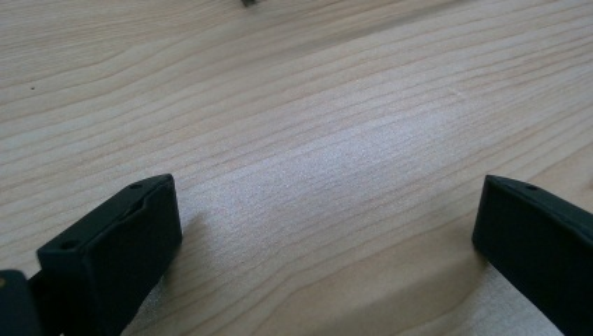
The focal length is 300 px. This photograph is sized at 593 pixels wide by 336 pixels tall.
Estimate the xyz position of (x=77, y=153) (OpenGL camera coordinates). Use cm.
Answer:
(-8.0, 0.6, -11.1)

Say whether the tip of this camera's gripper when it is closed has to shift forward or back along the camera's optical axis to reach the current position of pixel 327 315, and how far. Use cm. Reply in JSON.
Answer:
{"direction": "back", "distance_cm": 2.7}

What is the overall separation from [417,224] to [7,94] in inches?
6.52

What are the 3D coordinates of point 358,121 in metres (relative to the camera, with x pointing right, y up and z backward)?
(0.024, 0.018, -0.117)

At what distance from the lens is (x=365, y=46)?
135 mm

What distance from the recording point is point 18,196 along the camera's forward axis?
10.3 centimetres

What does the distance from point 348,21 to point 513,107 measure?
0.261ft

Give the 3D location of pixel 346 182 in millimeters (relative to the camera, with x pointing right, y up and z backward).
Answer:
(17, -5, -106)

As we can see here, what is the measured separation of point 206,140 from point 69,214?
51mm

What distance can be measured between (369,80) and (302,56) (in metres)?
0.031

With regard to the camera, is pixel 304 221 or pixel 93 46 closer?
pixel 304 221

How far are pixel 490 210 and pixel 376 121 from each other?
0.052 meters

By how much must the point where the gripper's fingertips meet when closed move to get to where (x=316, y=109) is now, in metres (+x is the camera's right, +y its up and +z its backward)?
(-0.002, 0.030, -0.006)

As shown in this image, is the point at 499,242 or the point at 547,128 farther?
the point at 547,128

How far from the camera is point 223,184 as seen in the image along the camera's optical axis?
10.5 cm

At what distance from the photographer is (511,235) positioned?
0.072 meters

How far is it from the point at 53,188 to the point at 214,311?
2.82 inches

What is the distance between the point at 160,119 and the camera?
11.7 centimetres

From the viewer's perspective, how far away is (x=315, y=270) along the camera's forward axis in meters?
0.092

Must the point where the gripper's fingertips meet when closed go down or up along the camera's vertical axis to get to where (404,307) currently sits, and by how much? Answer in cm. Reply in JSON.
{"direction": "down", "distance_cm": 3.3}

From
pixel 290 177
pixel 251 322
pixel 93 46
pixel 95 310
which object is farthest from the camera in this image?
pixel 93 46

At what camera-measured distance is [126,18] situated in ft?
0.469

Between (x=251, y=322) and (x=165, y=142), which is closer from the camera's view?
(x=251, y=322)

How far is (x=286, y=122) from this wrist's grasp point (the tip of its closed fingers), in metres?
0.029

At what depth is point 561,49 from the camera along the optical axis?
0.442 ft

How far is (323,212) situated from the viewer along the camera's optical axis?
101 millimetres

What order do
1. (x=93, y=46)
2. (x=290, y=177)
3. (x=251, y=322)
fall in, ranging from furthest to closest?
(x=93, y=46) > (x=290, y=177) > (x=251, y=322)
